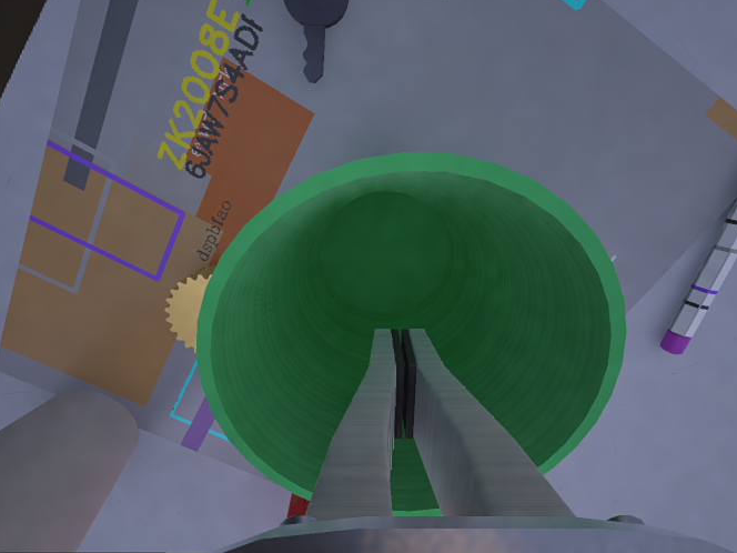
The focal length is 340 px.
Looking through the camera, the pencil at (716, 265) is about 0.156 meters away.
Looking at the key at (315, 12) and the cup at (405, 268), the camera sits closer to the key.
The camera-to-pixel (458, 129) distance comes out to 0.141 meters.
